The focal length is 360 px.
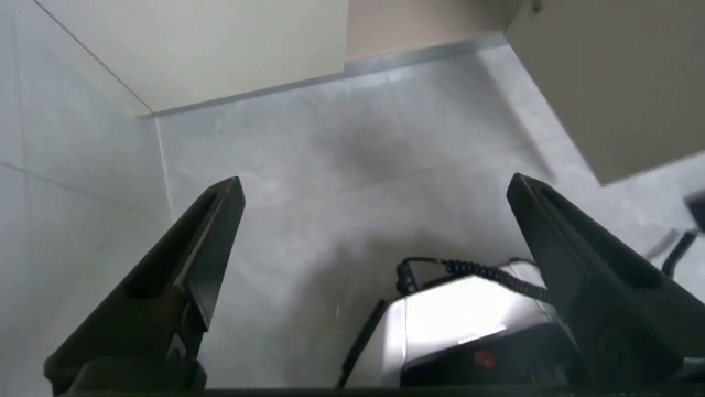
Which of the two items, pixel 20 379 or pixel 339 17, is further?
pixel 339 17

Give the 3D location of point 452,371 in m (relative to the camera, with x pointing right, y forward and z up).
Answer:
(0.140, 0.497, -0.233)

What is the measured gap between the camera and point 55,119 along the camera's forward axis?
1.445 ft

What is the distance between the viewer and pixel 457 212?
0.83 meters

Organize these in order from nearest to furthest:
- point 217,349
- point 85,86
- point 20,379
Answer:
point 20,379
point 85,86
point 217,349

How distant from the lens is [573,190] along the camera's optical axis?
856mm

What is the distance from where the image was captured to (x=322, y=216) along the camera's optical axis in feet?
2.61

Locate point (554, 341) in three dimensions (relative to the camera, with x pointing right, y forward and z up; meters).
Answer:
(0.293, 0.515, -0.199)

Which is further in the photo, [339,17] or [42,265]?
[339,17]

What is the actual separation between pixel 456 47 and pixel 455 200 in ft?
1.16

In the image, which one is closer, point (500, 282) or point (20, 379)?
point (20, 379)

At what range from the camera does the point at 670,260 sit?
80.9 cm

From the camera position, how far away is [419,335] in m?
0.50

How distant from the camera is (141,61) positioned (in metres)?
0.56

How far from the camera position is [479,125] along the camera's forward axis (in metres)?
0.87

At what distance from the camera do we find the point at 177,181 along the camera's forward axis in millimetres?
778

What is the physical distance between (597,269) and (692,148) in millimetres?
665

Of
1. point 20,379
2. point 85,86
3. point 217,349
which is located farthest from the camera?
point 217,349

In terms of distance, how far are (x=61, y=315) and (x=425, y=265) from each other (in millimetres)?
489

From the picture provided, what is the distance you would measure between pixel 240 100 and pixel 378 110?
0.32 metres

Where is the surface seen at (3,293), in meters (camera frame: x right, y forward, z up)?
(-0.332, 0.339, -0.086)

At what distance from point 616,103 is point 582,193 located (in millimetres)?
289

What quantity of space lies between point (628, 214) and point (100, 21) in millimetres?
1100
